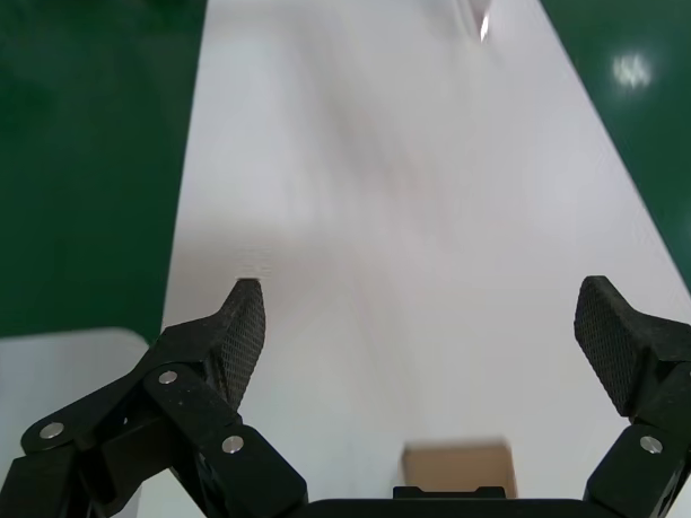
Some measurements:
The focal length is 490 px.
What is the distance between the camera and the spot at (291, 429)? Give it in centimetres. Around 46.6 cm.
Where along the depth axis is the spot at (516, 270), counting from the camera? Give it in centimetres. 53.7 cm or so.
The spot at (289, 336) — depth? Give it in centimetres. The depth is 51.8 cm.
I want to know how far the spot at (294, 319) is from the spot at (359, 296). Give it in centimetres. About 7.4 cm.
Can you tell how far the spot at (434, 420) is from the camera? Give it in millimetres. That's 462 mm.
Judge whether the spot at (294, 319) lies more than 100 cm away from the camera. No.
